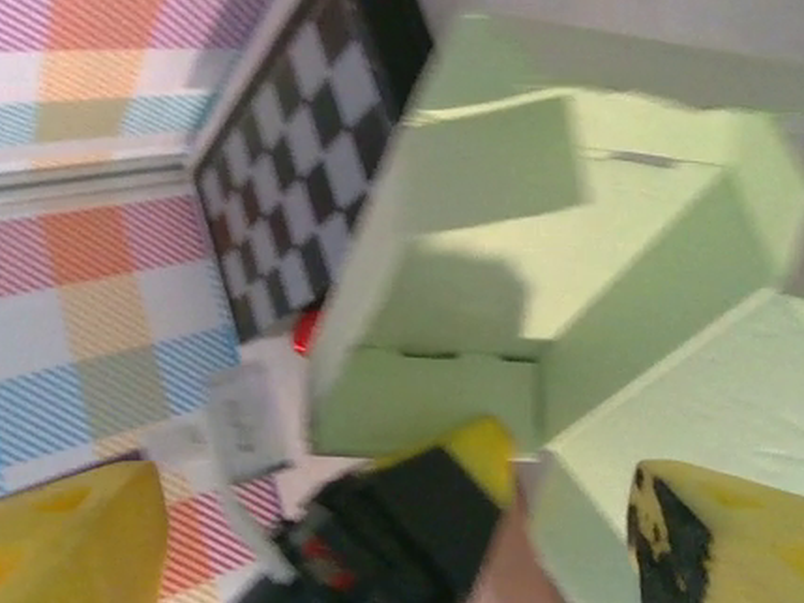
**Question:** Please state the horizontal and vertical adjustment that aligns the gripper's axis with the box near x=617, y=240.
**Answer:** right 0.075 m, then down 0.040 m

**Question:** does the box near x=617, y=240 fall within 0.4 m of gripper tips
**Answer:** yes

